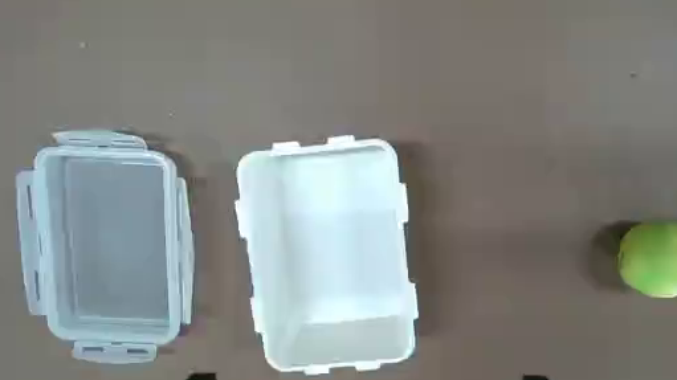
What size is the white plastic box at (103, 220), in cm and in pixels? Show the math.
True size ≈ 26.5 cm
Opposite edges: (97, 131), (115, 363)
Size in the image = sqrt((115 - 97)^2 + (363 - 131)^2) = 233 px
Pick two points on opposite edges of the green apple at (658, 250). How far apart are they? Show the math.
True size ≈ 7.8 cm
Opposite edges: (658, 223), (658, 297)
Size in the image = 297 - 223 = 74 px
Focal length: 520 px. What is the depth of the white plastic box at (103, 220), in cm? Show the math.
Depth = focal length * true size / size in the image = 520 * 26.5 / 233 = 59.1 cm
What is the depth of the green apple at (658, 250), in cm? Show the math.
Depth = focal length * true size / size in the image = 520 * 7.8 / 74 = 54.8 cm
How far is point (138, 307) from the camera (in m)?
0.609
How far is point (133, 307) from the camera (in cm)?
60.9
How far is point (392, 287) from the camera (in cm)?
59.8
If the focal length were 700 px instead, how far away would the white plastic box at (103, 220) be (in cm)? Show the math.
Depth = focal length * true size / size in the image = 700 * 26.5 / 233 = 79.6 cm
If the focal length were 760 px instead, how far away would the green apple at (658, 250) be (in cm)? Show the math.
Depth = focal length * true size / size in the image = 760 * 7.8 / 74 = 80.1 cm
